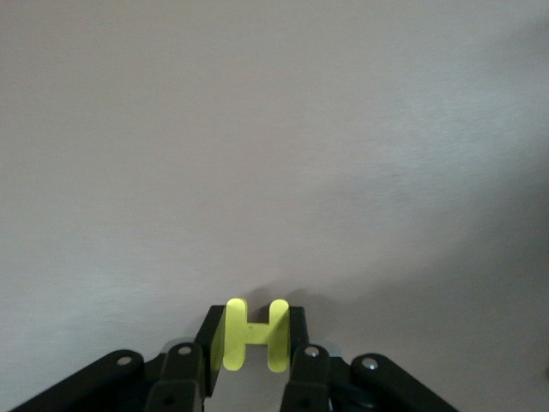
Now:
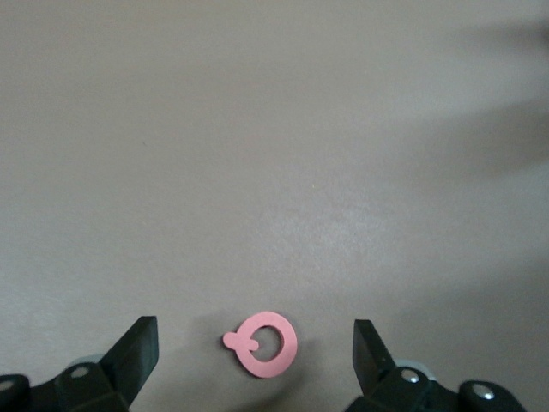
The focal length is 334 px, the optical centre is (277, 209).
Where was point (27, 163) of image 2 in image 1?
[287, 228]
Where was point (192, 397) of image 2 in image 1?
out of view
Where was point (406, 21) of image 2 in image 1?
out of view
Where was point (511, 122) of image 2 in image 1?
out of view
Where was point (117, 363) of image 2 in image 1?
on the gripper
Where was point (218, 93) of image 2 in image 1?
[451, 89]
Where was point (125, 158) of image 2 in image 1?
[381, 197]
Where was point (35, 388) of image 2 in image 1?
on the gripper
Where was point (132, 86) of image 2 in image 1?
[355, 109]
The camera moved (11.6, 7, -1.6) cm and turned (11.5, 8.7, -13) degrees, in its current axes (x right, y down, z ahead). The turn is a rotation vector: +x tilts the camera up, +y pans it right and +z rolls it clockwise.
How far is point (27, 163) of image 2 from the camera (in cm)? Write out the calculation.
In image 1: (287, 228)
Lens distortion: small
Corrected for the turn = (287, 228) rotated by (-11.5, -8.7, 13) degrees = (223, 293)
Shift in x = 223 - 27 = 196 px
Pixels from centre = 223 - 277 = -54 px
Depth = (focal length * move right - pixels from centre * move ahead) / shift = (334 * 11.6 - (-54) * (-1.6)) / 196 = (3874.4 - 86.4) / 196 = 3788 / 196 = 19.3 cm
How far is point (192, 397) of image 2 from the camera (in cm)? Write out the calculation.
In image 1: out of view, so can't triangulate
Depth by eye ~ 16.6 cm
